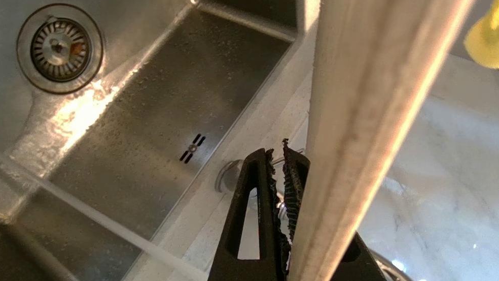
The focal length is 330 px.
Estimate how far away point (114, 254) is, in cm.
43.9
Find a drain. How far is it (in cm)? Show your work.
Pixel: (60, 39)
Opposite edges: (16, 48), (102, 48)
Span in pixels = 102 - 16 = 86 px
Real span ≈ 11.4 cm
Depth = focal length × real span / span in pixels = 330 × 11.4 / 86 = 43.7 cm
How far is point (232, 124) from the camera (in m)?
0.494
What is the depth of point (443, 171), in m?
0.518
